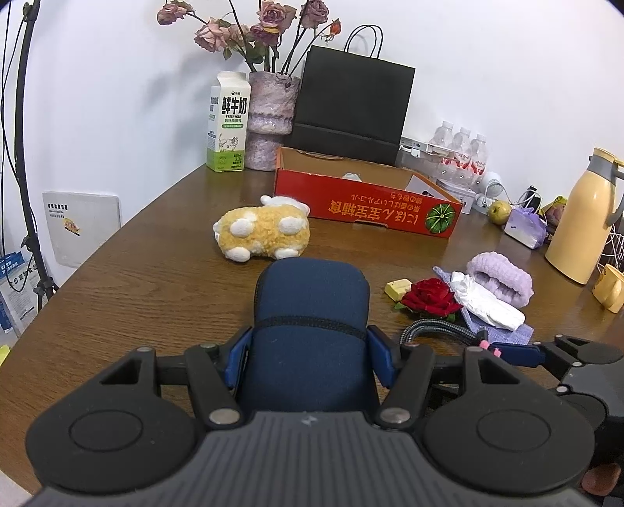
Query: At what distance from the camera does the surface at (147,123) appear?
Options: 17.4 centimeters | 69.7 centimeters | 34.8 centimeters | 139.6 centimeters
Result: 69.7 centimeters
Query: What's the range from the camera to the surface at (329,217)?
Options: 45.8 centimeters | 25.0 centimeters
Result: 45.8 centimeters
Query: Measured from the camera, is the surface at (126,181) farther than the surface at (248,274)?
Options: Yes | No
Result: Yes
Query: Can you tell me which is farther away, the surface at (548,334) or the surface at (489,365)?
Options: the surface at (489,365) | the surface at (548,334)
Result: the surface at (548,334)
Query: depth from camera for the surface at (175,402)
Options: 7.1 centimeters | 3.3 centimeters | 15.4 centimeters
Result: 15.4 centimeters
Query: Distance of the surface at (548,334) relative to the surface at (248,274)?
Options: 74.9 centimeters | 39.4 centimeters
Result: 39.4 centimeters
